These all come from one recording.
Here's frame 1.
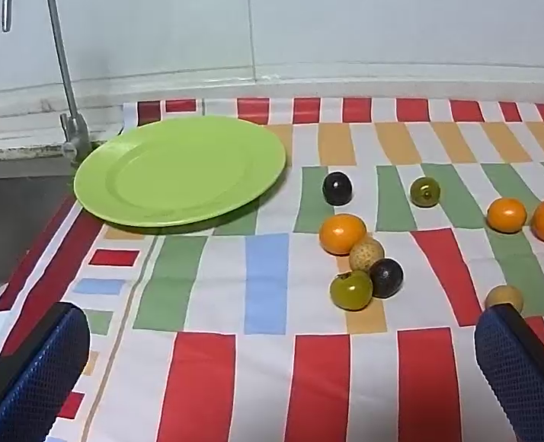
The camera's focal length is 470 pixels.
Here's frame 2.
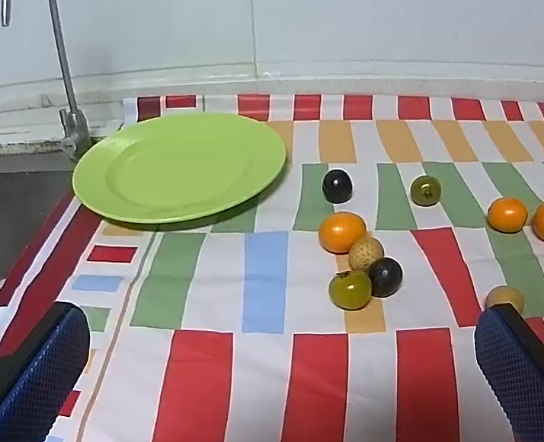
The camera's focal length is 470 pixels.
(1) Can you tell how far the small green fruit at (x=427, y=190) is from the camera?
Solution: Around 399 mm
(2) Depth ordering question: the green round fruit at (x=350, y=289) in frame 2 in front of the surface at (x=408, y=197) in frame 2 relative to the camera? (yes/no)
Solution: Yes
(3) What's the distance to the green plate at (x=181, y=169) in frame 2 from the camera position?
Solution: Around 477 mm
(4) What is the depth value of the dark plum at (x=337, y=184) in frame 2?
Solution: Around 413 mm
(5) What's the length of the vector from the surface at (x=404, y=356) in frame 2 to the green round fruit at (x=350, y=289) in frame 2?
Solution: Around 58 mm
